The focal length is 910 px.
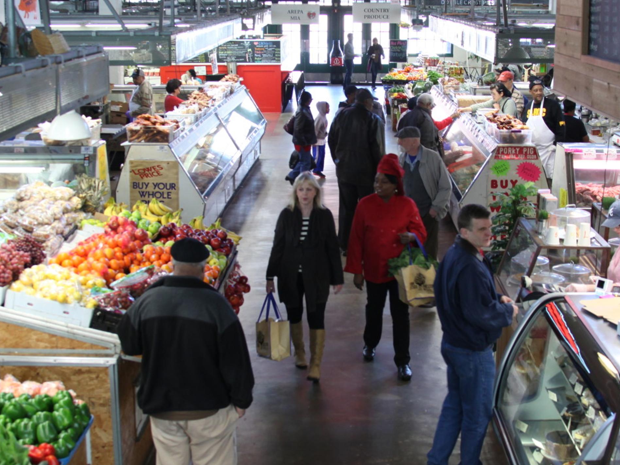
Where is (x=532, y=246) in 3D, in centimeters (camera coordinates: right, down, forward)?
(178, 11, 722)

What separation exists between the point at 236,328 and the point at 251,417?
2.11 m

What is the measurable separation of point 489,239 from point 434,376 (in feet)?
7.75

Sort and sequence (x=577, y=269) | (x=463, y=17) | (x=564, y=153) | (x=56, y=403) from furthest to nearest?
(x=463, y=17)
(x=564, y=153)
(x=577, y=269)
(x=56, y=403)

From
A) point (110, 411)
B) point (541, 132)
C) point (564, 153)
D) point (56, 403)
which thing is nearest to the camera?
point (56, 403)

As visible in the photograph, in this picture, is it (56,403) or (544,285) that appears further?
(544,285)

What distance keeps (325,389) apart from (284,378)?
15.9 inches

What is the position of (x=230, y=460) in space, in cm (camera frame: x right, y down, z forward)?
(-43, 123, 498)

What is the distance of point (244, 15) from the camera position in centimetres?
1648

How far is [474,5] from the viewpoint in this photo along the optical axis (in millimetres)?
14605

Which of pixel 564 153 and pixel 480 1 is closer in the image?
pixel 564 153

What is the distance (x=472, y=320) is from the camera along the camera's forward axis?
5189 mm

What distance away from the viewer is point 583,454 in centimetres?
398

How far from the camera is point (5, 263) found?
576cm

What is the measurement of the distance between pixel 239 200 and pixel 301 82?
35.4ft

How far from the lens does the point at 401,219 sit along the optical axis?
7.28m

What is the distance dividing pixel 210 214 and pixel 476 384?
595cm

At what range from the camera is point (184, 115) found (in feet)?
40.1

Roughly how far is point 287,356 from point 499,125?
4.51 m

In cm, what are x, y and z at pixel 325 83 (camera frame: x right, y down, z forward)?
(51, -498, 3036)

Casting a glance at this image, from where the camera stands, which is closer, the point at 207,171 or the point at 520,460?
the point at 520,460

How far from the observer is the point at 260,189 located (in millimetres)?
14278

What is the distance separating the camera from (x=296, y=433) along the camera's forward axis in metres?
6.40
